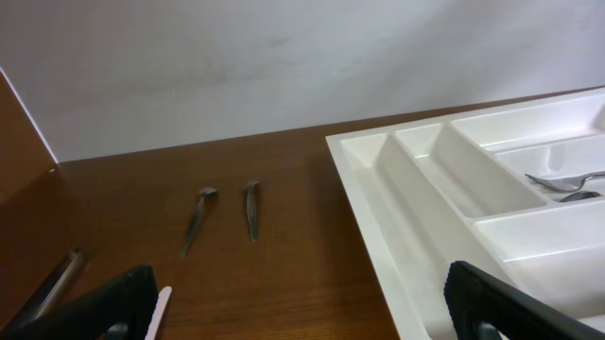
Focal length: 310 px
Measured along the approach axis, the fingertips are short of the fork near (568, 184) by 9.6 inches.
To line up with the fork near (568, 184), the gripper must shift right.
